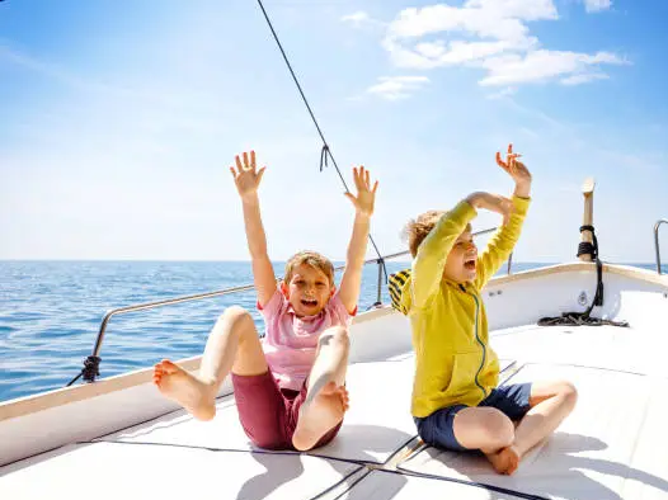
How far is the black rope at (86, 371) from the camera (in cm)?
205.7
